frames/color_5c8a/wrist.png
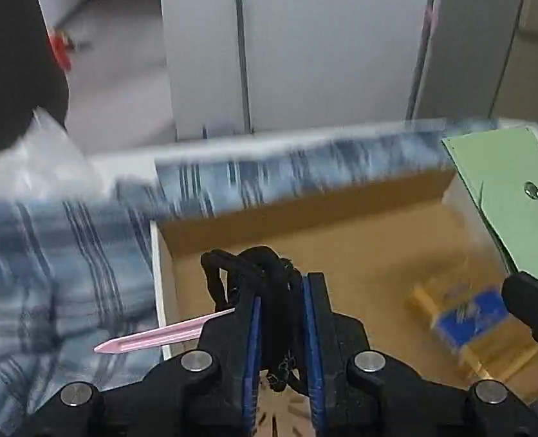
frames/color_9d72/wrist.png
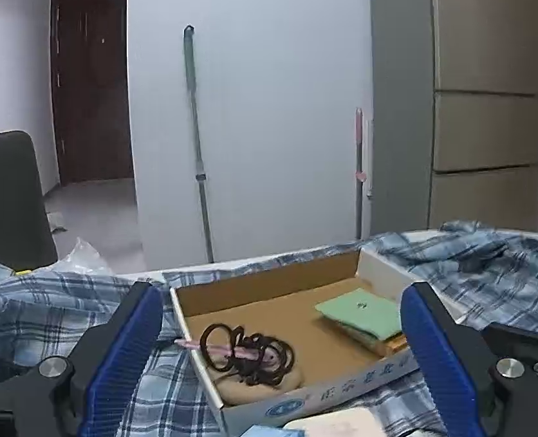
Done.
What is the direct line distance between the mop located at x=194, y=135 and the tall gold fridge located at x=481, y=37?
1047 millimeters
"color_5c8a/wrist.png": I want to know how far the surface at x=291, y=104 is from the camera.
1407 millimeters
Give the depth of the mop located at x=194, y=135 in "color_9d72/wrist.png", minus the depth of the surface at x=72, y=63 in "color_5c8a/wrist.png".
-820 millimeters
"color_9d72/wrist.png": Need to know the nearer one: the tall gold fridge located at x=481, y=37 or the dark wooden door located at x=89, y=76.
the tall gold fridge
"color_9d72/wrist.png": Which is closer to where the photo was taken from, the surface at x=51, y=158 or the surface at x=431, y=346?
the surface at x=431, y=346
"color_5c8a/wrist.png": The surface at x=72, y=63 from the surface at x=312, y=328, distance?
2712 millimeters
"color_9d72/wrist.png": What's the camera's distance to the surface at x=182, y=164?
1447 millimeters
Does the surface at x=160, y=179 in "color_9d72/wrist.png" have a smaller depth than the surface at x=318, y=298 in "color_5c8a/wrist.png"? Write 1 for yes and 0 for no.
0
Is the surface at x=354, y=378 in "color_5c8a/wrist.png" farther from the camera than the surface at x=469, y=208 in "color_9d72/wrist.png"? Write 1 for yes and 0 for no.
0
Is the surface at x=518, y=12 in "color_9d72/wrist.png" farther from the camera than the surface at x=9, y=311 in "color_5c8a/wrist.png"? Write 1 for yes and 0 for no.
1
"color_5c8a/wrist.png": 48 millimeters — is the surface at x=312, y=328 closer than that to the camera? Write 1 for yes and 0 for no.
0
